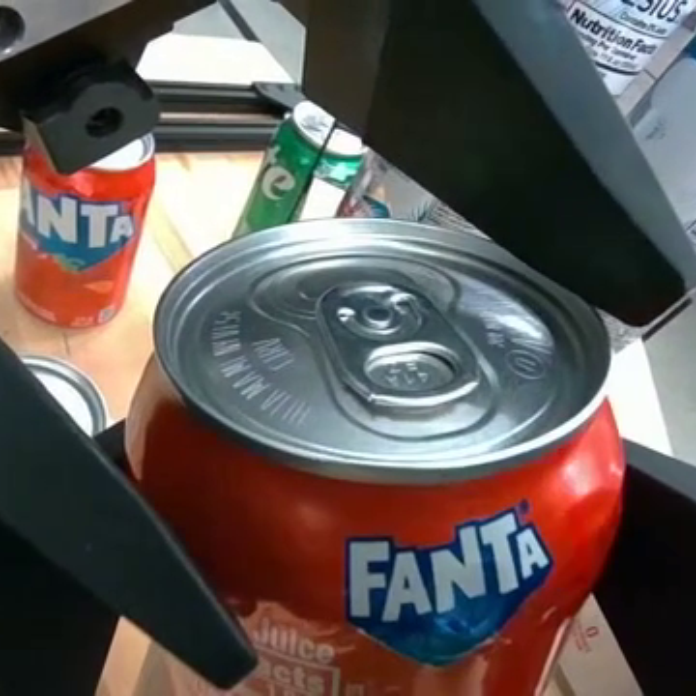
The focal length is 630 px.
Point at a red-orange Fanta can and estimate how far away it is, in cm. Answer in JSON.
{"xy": [366, 482], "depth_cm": 6.6}
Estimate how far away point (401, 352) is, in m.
0.08
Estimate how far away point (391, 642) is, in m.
0.07
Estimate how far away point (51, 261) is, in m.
0.33
